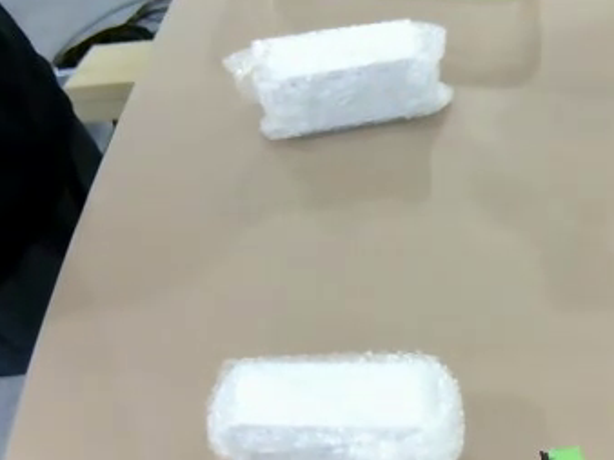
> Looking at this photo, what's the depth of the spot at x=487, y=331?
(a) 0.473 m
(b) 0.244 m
(a) 0.473 m
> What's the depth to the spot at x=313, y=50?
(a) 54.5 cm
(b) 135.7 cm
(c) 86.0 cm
(a) 54.5 cm
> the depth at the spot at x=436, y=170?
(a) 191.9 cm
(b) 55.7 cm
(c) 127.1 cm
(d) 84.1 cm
(b) 55.7 cm
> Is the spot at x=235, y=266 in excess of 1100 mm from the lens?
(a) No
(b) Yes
(a) No
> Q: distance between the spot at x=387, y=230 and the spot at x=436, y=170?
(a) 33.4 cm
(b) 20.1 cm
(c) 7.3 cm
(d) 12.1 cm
(c) 7.3 cm
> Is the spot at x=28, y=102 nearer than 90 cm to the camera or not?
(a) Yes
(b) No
(a) Yes
